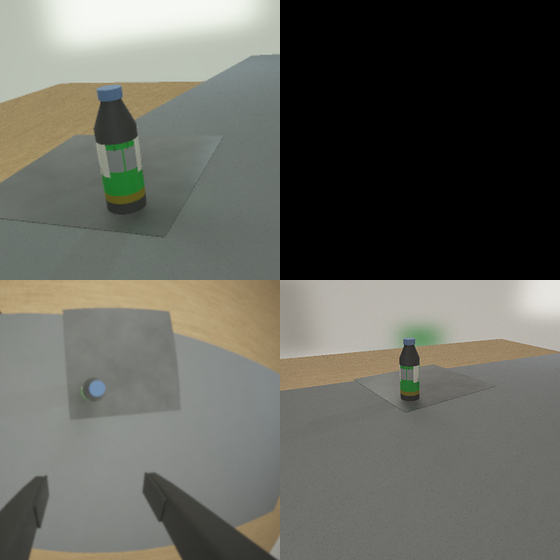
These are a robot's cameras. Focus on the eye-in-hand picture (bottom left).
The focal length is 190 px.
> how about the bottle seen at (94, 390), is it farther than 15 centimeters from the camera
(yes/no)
Yes.
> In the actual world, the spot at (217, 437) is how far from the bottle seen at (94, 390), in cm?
50.7 centimeters.
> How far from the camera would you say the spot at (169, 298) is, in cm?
138.5 centimeters.
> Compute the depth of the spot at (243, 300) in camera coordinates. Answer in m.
1.710 meters.
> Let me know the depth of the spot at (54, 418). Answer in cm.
46.3 centimeters.
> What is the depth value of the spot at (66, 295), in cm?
110.6 centimeters.
